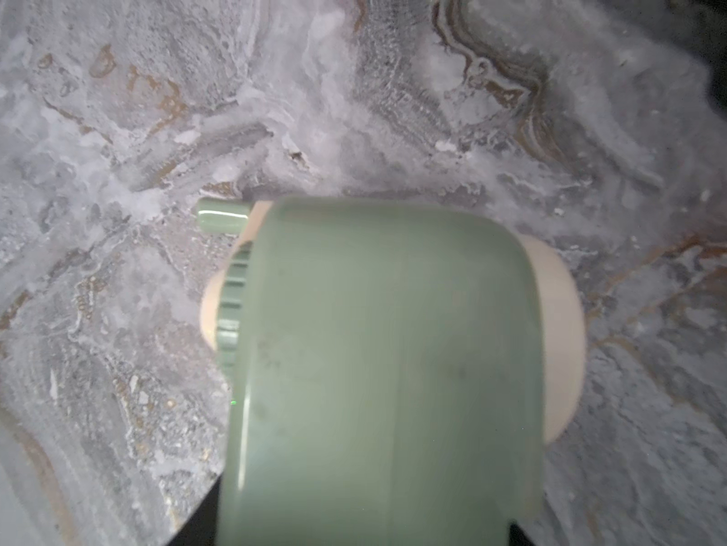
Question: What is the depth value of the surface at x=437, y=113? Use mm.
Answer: 115

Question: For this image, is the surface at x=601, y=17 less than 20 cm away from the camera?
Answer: Yes

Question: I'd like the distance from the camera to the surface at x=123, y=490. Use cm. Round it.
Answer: 11

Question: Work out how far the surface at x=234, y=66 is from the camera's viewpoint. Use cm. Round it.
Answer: 12

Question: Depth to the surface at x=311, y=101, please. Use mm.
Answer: 120

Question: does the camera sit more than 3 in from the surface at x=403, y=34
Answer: Yes

